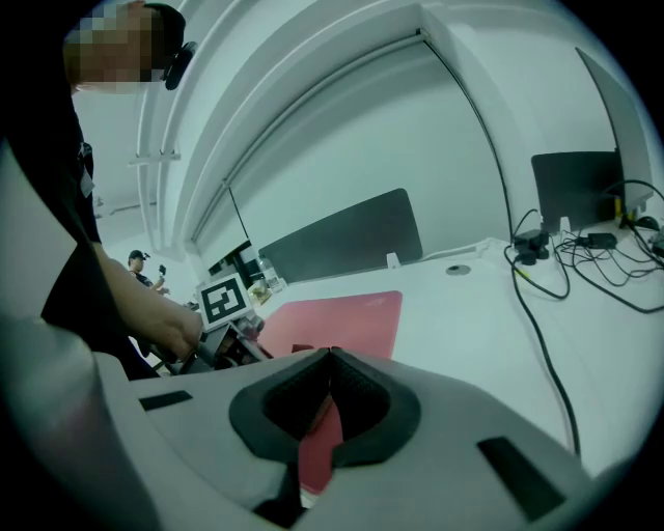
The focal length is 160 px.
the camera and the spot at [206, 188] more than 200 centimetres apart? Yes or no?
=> no
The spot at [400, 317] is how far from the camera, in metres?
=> 0.289 metres
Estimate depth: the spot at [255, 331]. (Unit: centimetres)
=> 22.0 centimetres
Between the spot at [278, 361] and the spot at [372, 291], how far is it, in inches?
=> 15.0 inches
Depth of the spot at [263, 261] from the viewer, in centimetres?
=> 78.6 centimetres
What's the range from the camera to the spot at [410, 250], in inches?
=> 19.2 inches
